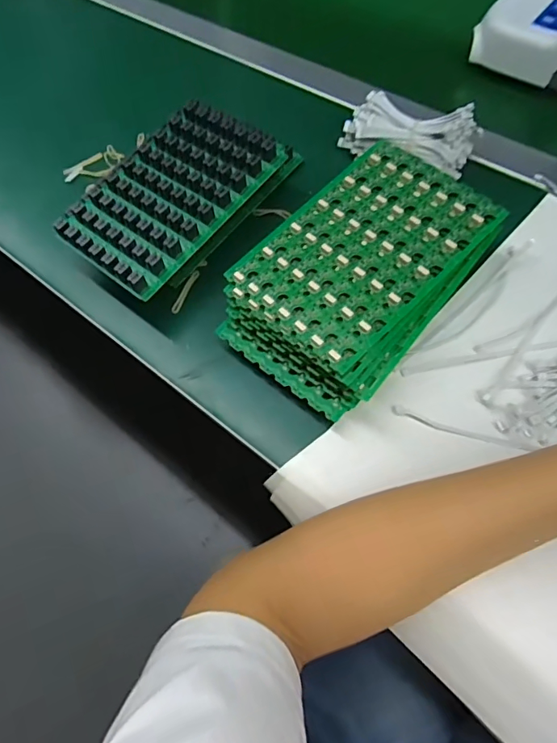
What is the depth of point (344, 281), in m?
0.345
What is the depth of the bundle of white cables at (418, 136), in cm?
43.7
